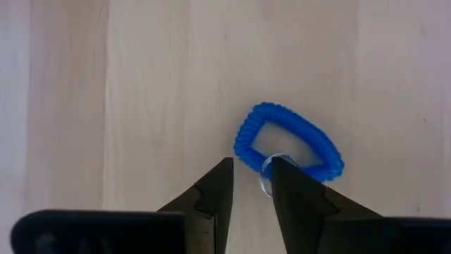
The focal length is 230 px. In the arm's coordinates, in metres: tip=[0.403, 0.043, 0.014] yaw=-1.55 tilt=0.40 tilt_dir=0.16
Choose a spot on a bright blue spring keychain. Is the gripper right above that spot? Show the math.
Bright blue spring keychain: at (268, 112)
Where the gripper would land: (247, 166)
Gap right in the picture ≈ 0.012 m
Gap up in the picture ≈ 0.029 m
Picture right, in the arm's axes = (cos(yaw), sin(yaw)) = (cos(-1.55), sin(-1.55)) = (0.021, -1.000)
Picture up, in the arm's axes = (-sin(yaw), cos(yaw)) = (1.000, 0.021)
Move = gap right × picture right + gap up × picture up = 0.012 × (0.021, -1.000) + 0.029 × (1.000, 0.021) = (0.029, -0.011) m
Goal = tip + move = (0.403, 0.043) + (0.029, -0.011) = (0.432, 0.032) m
Distance to move = √(0.029² + (-0.011)²) = 0.031 m
Lined up (within 0.02 m)? 0.031 ≥ 0.02, so no
